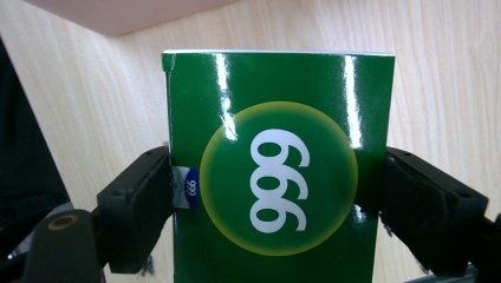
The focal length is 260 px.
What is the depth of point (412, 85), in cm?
24.7
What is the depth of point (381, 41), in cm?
23.8
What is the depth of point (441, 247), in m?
0.064
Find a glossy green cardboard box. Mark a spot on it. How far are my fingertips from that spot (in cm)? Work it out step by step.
Where the fingertips would meet: pixel (270, 156), depth: about 11.2 cm
Glossy green cardboard box: pixel (279, 113), depth: about 8.2 cm
Forward = object depth - fingertip depth = 8.2 - 11.2 = -3.0 cm
Right of the fingertips: about 0.1 cm
Down from the fingertips: about -1.5 cm
Straight-line distance = sqrt(forward^2 + right^2 + down^2) = sqrt((-3.0)^2 + 0.1^2 + (-1.5)^2) = 3.4 cm
